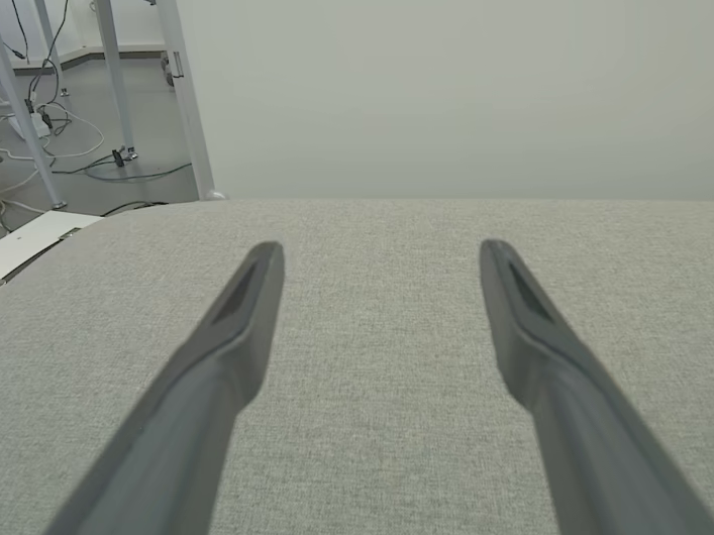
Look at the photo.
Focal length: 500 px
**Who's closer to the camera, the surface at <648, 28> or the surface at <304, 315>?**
surface at <304, 315>

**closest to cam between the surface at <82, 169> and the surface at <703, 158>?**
surface at <703, 158>

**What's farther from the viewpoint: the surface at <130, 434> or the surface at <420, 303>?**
surface at <420, 303>

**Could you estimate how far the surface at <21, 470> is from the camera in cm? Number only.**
25

